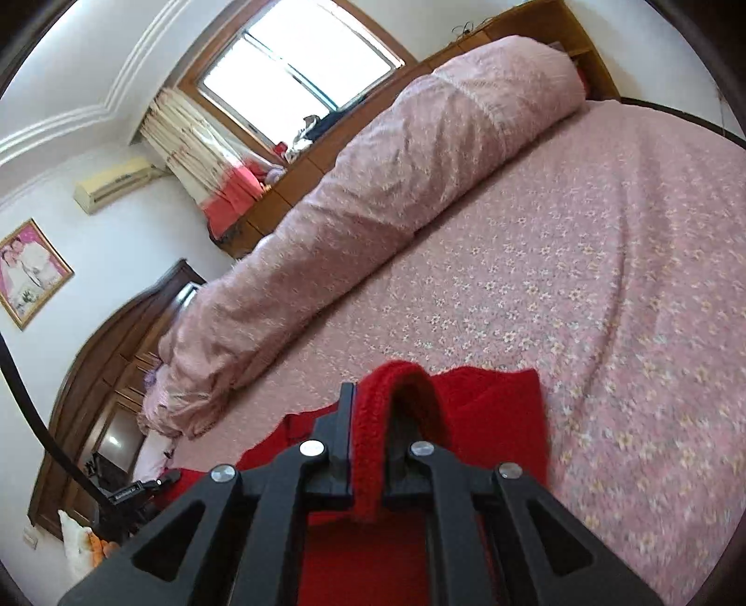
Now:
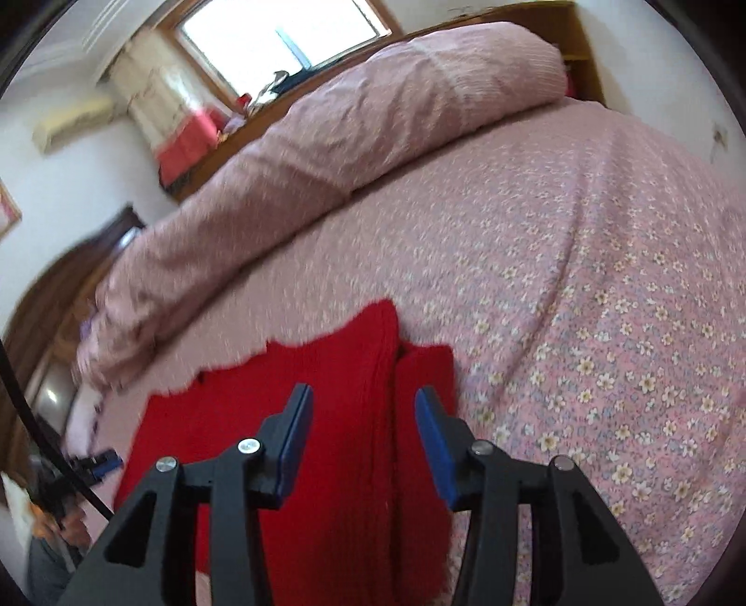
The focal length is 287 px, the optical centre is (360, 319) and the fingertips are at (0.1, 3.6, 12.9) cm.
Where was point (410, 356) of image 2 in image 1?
[500, 383]
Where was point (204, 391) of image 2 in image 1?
[291, 432]
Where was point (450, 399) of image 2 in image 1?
[542, 415]
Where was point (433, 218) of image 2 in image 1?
[498, 251]
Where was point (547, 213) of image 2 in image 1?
[597, 231]
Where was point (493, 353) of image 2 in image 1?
[572, 370]
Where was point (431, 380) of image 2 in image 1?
[525, 400]
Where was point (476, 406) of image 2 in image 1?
[563, 419]
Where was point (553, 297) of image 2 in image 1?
[615, 311]
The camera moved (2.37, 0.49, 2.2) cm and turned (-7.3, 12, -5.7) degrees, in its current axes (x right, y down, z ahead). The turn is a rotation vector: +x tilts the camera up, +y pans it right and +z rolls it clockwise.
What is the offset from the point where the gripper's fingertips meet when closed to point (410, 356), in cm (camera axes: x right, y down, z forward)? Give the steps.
Match in image 1: (500, 383)
Lens distortion: too large to triangulate
Depth ≈ 16.5 cm
Right of the camera = (x − centre x) × depth ÷ focal length = (410 − 360) × 16.5 ÷ 287 = 2.9 cm
Down from the camera = (y − centre y) × depth ÷ focal length = (356 − 319) × 16.5 ÷ 287 = 2.1 cm
Offset = (right, down, depth) − fingertips = (2.9, 2.1, 16.5) − (0.1, 3.6, 12.9) = (2.8, -1.5, 3.6) cm
Is that point where the fingertips would close? no
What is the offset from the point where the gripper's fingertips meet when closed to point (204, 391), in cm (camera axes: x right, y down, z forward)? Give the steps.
Match in image 1: (291, 432)
Lens distortion: too large to triangulate
Depth ≈ 30.9 cm
Right of the camera ≈ -19.2 cm
Down from the camera ≈ 8.9 cm
Offset = (right, down, depth) − fingertips = (-19.2, 8.9, 30.9) − (0.1, 3.6, 12.9) = (-19.3, 5.3, 18.0) cm
Is that point where the fingertips would close? no
